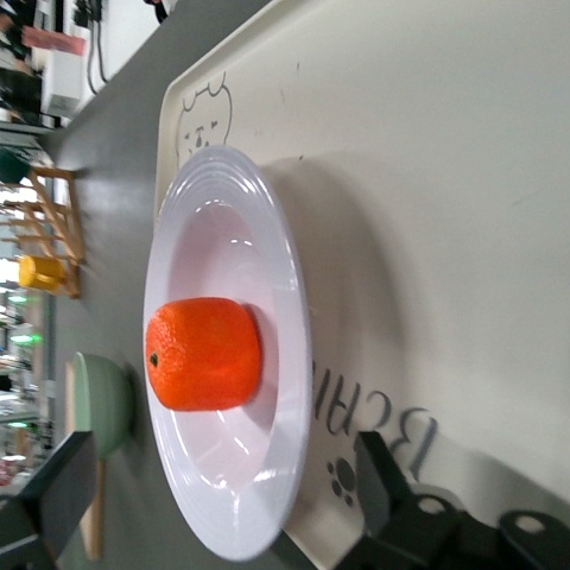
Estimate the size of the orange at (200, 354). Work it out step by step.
Real size ≈ 6.3 cm
Edge pixels: (146, 354), (263, 354)
Size in pixels = 263 − 146 = 117 px
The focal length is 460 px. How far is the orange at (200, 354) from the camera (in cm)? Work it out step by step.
Distance from the camera = focal length × real size / size in pixels = 460 × 6.3 / 117 = 24.8 cm
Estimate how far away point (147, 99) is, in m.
0.498
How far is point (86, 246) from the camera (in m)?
0.848
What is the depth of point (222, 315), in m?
0.246
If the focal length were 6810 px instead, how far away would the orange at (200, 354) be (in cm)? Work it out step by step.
Distance from the camera = focal length × real size / size in pixels = 6810 × 6.3 / 117 = 366.7 cm
